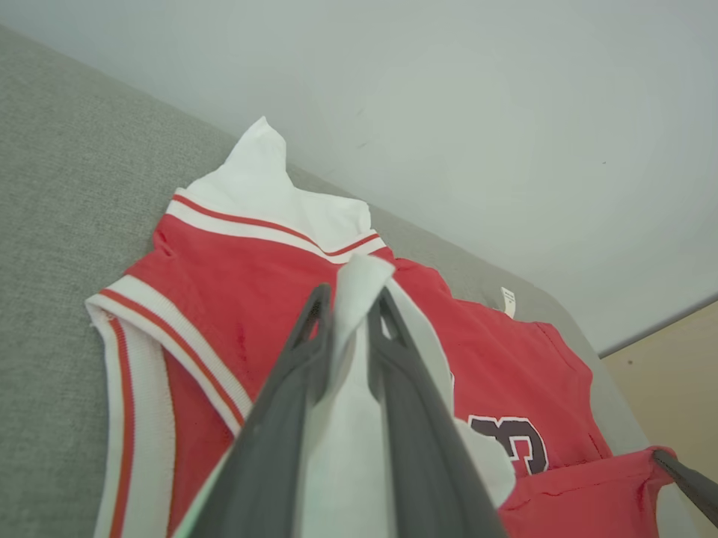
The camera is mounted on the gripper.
Operator: Seen from the camera, which is farther off, point (684, 305) or point (483, 144)?
Robot: point (684, 305)
Operator: Work out whether point (539, 237) or point (206, 347) is the more distant one.
Robot: point (539, 237)
Operator: Where along the depth axis is point (197, 322), counting from the camera (centimeters)?
Robot: 16.8
Operator: In terms of distance to the camera, which is greater: point (117, 484) or point (472, 218)?
Robot: point (472, 218)
Operator: Between point (539, 237) and point (206, 347), how far is it (centimeters)?
Robot: 74.0
